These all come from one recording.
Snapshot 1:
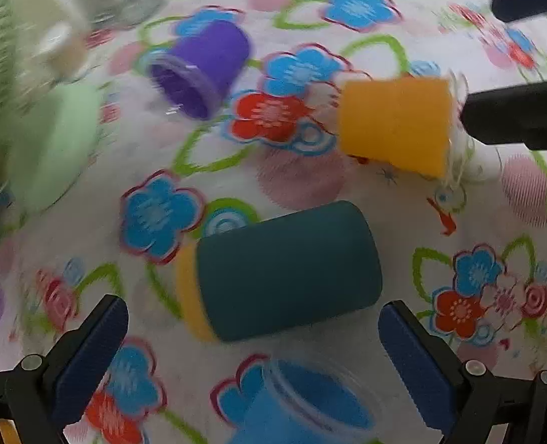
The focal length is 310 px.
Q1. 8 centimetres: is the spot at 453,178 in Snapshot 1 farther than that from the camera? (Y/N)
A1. Y

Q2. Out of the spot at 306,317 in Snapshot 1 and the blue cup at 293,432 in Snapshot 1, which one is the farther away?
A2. the spot at 306,317 in Snapshot 1

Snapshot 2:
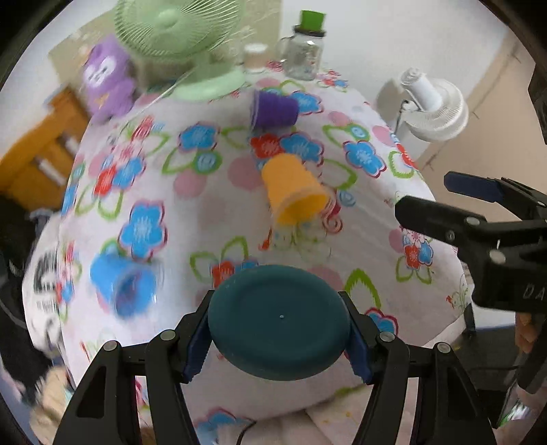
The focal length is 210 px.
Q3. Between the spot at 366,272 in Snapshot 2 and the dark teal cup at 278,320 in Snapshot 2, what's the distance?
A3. 21.2 centimetres

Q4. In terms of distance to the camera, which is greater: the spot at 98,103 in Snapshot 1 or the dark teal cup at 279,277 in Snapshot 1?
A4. the spot at 98,103 in Snapshot 1

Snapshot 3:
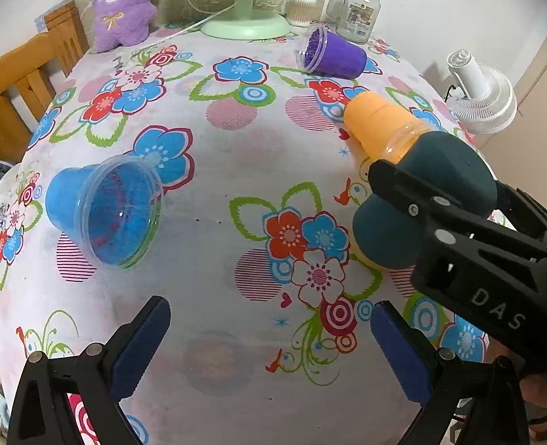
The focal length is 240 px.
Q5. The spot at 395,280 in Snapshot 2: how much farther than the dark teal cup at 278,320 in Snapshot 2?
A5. 17.4 centimetres

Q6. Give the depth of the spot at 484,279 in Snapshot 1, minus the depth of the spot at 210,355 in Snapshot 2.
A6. -3.3 centimetres

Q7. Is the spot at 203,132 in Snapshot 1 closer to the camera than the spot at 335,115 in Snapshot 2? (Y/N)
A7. Y

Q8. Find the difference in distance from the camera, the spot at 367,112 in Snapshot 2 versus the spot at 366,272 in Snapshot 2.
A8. 12.0 centimetres

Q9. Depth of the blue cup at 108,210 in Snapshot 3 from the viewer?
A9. 16.6 centimetres

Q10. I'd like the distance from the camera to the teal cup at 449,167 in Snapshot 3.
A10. 9.5 centimetres

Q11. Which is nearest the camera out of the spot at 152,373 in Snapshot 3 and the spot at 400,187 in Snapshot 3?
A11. the spot at 400,187 in Snapshot 3

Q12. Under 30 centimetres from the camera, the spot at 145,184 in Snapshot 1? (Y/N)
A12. Y

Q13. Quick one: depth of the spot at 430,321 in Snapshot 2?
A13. 23.9 centimetres

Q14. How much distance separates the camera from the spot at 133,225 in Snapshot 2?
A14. 25.6 centimetres

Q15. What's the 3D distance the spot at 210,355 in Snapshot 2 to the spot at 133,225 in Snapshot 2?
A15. 20.8 centimetres

